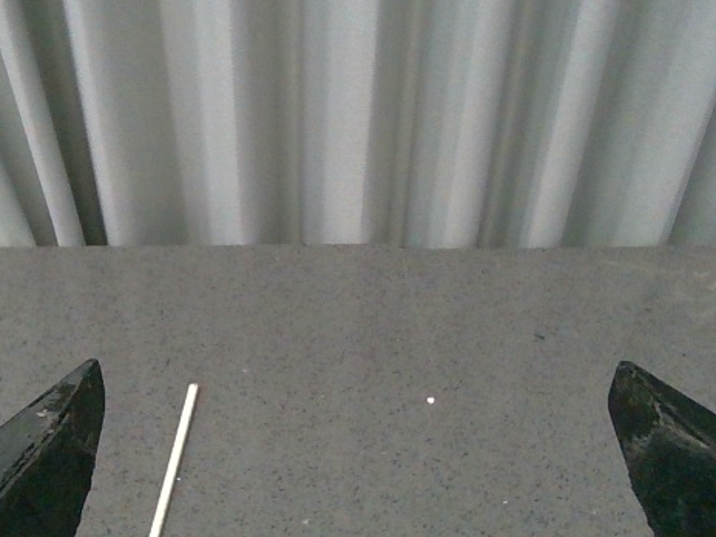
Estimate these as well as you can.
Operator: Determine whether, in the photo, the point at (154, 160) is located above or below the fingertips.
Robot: Above.
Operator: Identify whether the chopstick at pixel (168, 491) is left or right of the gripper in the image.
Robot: left
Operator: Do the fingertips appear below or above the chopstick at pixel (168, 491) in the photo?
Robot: Above.
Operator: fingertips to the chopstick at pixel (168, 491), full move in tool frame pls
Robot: Left: 9.3 centimeters, down: 28.4 centimeters, forward: 19.6 centimeters.
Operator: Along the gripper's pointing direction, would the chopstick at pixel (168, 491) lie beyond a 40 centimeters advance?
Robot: No.
